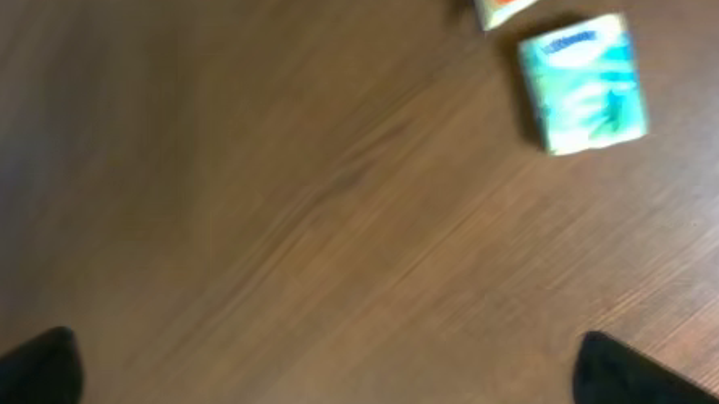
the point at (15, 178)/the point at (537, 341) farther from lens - The point at (15, 178).
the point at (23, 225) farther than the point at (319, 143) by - 83 mm.
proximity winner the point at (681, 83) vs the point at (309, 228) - The point at (681, 83).
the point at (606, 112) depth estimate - 317 mm.
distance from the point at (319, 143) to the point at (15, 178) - 304 mm.
